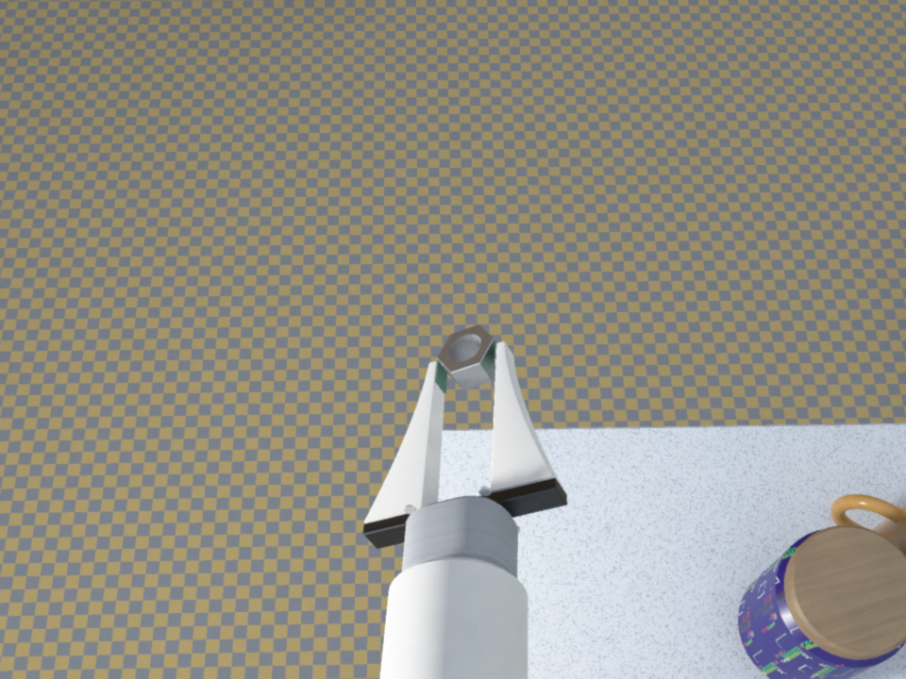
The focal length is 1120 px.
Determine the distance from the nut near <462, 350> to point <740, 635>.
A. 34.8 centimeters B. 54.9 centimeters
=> A.
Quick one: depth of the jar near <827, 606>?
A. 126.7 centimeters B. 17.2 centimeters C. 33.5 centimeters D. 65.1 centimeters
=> D.
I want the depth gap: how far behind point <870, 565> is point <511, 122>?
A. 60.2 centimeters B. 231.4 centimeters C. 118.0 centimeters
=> C.
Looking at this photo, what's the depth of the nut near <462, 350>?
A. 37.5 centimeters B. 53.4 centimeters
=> B.
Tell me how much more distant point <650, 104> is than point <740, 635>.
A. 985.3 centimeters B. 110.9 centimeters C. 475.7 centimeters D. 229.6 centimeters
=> B.
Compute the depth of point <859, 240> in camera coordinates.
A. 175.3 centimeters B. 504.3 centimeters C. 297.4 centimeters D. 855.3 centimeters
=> A.
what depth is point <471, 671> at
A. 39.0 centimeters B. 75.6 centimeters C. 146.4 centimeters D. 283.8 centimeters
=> A.
